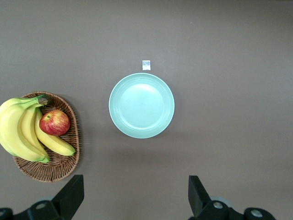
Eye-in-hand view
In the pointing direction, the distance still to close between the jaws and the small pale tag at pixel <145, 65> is 39.8 cm.
